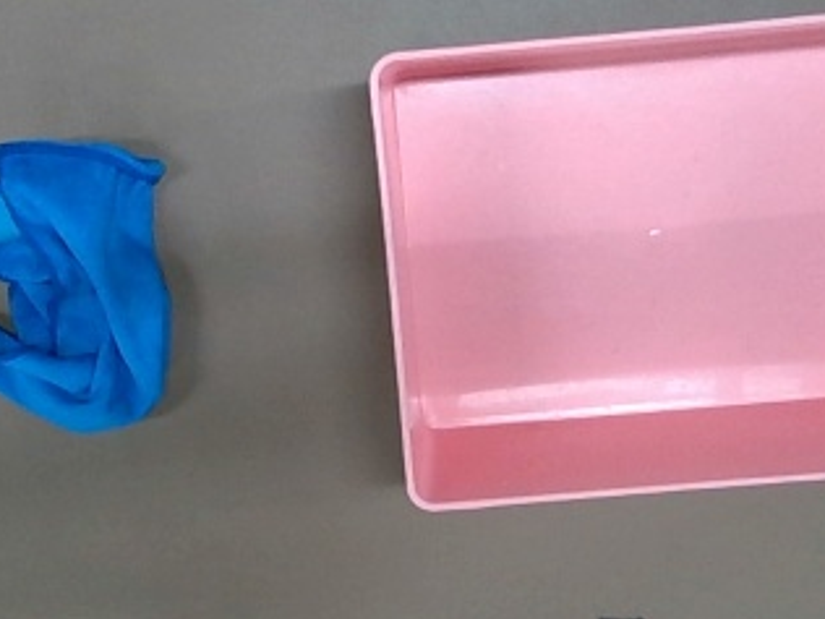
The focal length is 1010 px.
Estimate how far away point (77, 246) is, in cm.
58.8
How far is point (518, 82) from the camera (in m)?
0.592
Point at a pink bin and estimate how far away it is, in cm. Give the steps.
Location: (716, 254)
Edge pixels: (696, 31), (737, 483)
Apparent span = √((737 - 696)² + (483 - 31)²) = 454 px
Actual span ≈ 25.6 cm
Depth = focal length · actual span / apparent span = 1010 · 25.6 / 454 = 57.0 cm
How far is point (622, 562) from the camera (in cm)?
64.7
